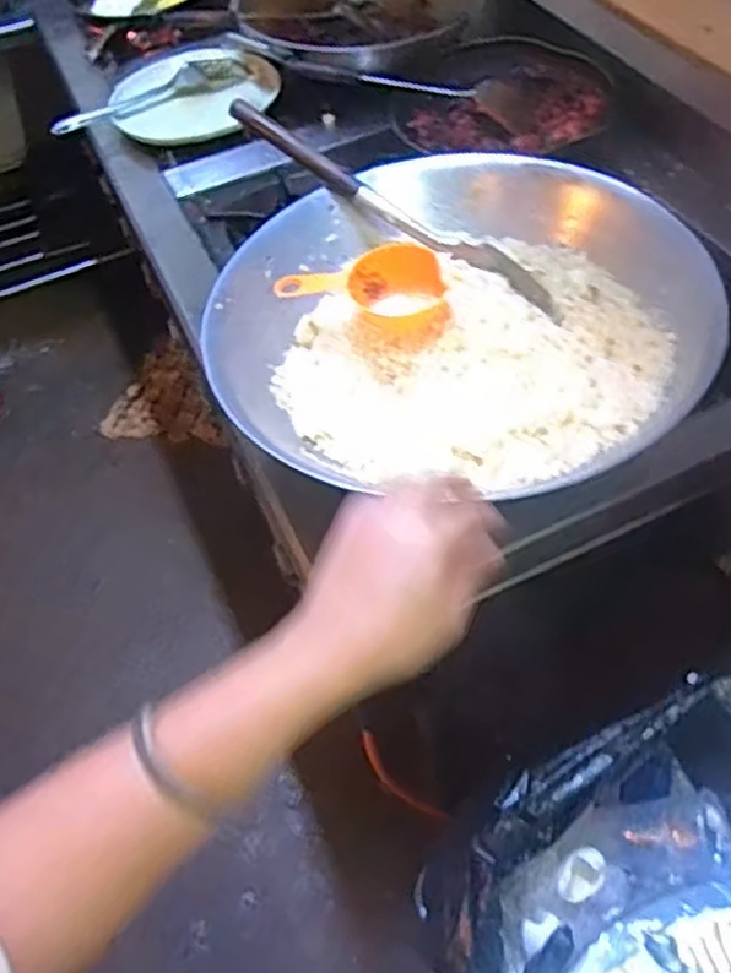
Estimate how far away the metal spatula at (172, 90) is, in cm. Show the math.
Edges: (52, 126), (243, 67)
Real span ≈ 32.1 cm
Span in pixels = √((243 - 52)² + (126 - 67)²) = 200 px
Focal length ≈ 840 px
Distance from the camera = focal length × real span / span in pixels = 840 × 32.1 / 200 = 134.8 cm
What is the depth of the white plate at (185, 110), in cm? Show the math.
Edges: (104, 121), (280, 76)
Real span ≈ 29.4 cm
Span in pixels = √((280 - 104)² + (121 - 76)²) = 182 px
Distance from the camera = focal length × real span / span in pixels = 840 × 29.4 / 182 = 135.7 cm
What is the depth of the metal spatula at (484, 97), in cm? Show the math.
Edges: (290, 70), (538, 92)
Real span ≈ 36.5 cm
Span in pixels = √((538 - 290)² + (92 - 70)²) = 249 px
Distance from the camera = focal length × real span / span in pixels = 840 × 36.5 / 249 = 123.1 cm
